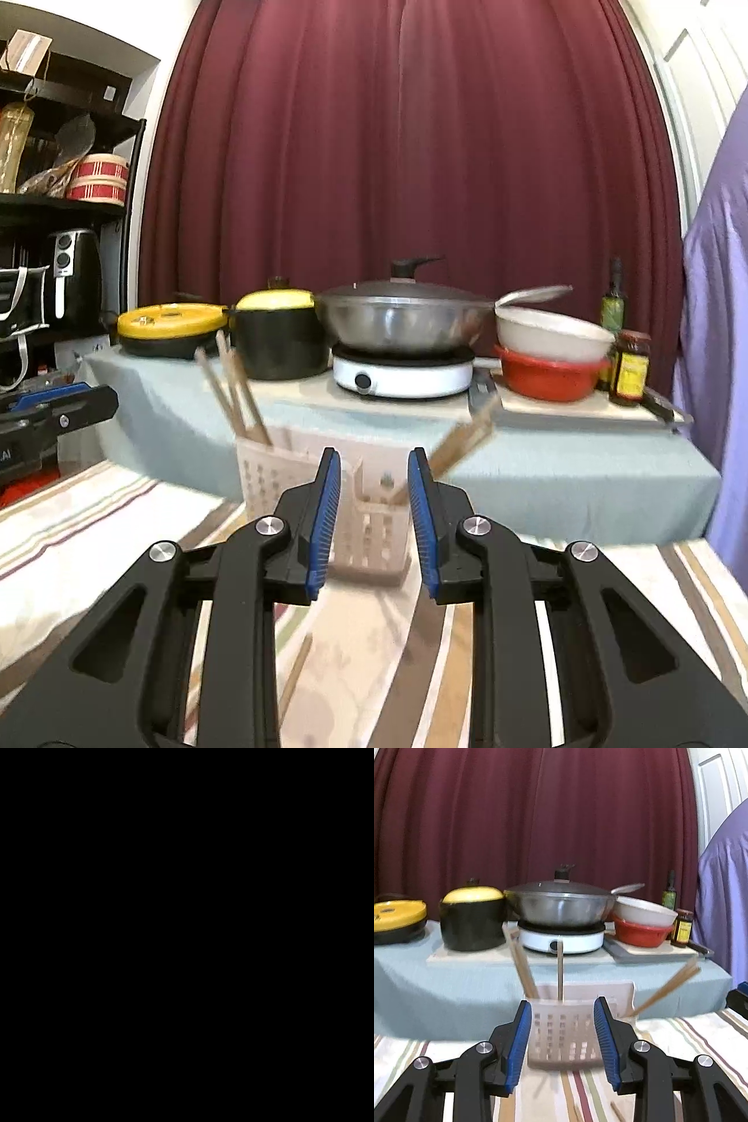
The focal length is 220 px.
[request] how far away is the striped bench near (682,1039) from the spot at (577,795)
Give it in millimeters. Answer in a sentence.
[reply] They're about 998 mm apart.
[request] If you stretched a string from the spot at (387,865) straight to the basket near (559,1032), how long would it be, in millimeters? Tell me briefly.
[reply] Somewhere around 1082 mm.
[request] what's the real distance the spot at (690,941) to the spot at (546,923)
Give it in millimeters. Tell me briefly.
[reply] approx 558 mm
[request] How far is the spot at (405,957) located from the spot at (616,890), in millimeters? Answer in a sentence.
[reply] I get 702 mm.
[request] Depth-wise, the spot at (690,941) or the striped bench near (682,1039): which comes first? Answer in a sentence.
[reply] The striped bench near (682,1039) sits closer.
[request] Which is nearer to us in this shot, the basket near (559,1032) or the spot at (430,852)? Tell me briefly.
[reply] Closer: the basket near (559,1032)
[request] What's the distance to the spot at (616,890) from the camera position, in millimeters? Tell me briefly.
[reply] Approximately 732 mm.
